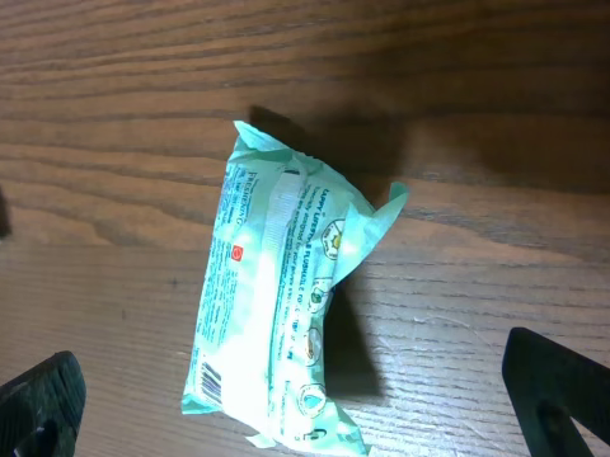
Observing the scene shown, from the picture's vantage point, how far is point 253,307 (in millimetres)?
140

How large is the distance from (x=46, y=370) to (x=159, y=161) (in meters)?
0.127

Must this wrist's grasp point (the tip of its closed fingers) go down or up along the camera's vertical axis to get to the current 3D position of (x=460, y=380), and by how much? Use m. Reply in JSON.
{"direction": "down", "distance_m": 0.023}

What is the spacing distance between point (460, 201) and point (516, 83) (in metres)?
0.043

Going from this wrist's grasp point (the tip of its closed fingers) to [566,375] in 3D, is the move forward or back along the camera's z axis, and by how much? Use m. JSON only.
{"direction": "back", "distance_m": 0.018}

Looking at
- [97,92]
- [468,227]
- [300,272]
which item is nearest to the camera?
[300,272]

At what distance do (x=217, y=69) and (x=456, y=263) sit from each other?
4.92 inches

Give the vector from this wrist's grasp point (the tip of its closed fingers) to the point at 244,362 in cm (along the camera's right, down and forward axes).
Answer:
(-1.5, 1.2, 4.8)

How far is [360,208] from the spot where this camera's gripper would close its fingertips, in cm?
5.4

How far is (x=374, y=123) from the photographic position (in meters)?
0.157

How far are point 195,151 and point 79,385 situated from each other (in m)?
0.116

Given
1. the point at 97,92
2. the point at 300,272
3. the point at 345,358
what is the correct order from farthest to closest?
the point at 97,92, the point at 345,358, the point at 300,272

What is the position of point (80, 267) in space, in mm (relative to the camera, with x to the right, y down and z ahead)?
(-120, 21, 213)

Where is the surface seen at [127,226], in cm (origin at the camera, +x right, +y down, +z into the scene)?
(-8.8, -0.1, 20.0)

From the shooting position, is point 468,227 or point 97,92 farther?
point 97,92

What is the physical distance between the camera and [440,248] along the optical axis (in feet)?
0.511

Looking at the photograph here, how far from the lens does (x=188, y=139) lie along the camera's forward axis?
0.600 ft

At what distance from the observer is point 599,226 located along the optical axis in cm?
14.0

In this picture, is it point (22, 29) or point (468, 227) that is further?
point (22, 29)

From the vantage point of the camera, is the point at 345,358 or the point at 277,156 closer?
the point at 277,156

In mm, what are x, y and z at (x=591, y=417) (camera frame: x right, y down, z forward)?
(47, 31, 71)

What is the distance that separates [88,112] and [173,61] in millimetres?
55

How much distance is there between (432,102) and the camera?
150 millimetres

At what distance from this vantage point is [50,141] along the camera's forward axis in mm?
209

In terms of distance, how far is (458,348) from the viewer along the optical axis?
0.520 ft

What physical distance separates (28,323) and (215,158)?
0.523 feet

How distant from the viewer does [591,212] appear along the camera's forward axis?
0.459ft
